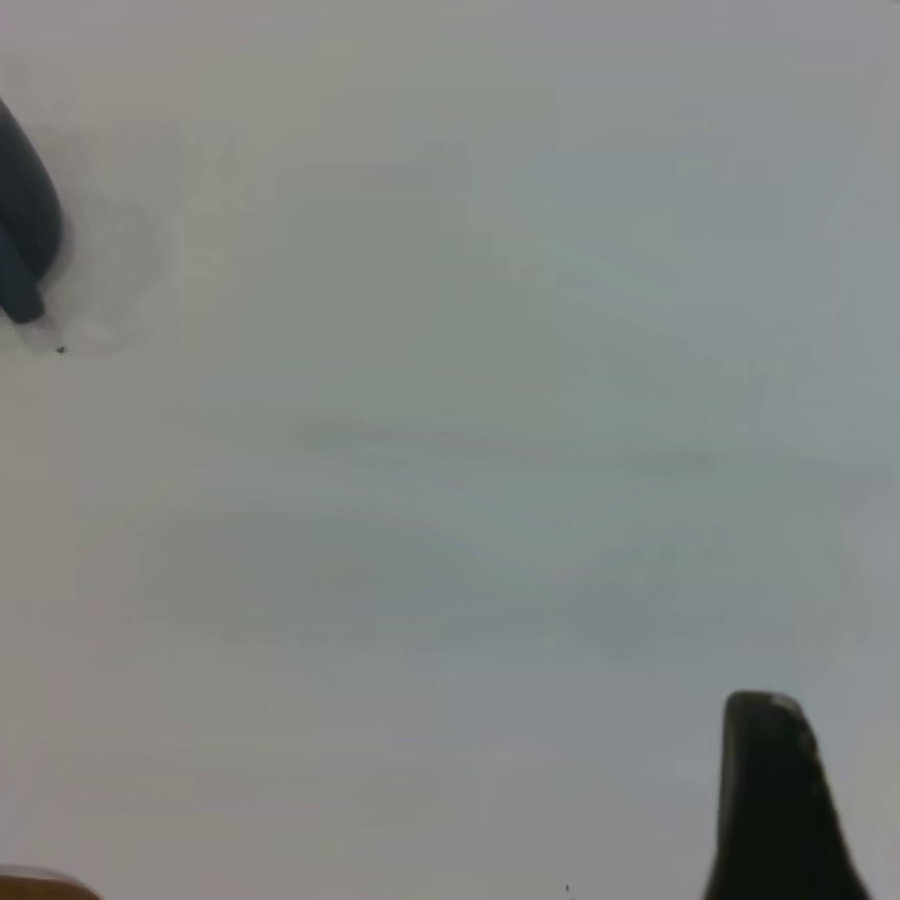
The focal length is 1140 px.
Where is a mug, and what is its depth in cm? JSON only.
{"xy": [6, 205], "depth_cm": 52.5}
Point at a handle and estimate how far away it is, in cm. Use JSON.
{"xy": [15, 289], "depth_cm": 53.0}
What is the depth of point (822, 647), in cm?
49.1
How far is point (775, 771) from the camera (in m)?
0.11
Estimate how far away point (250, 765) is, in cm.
45.3
